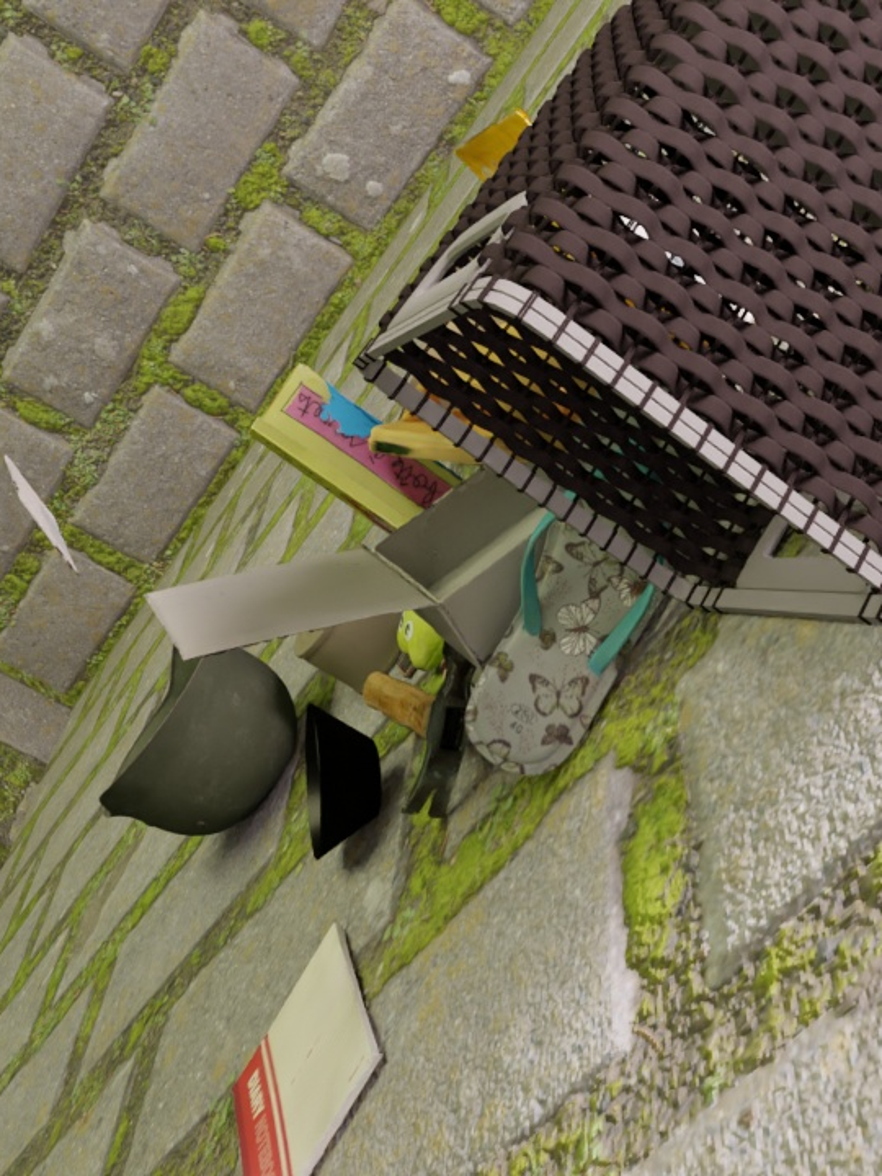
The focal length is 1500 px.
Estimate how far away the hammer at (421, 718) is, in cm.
117.3
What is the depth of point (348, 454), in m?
1.30
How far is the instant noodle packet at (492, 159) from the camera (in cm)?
107.6
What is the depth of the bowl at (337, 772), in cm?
119.0
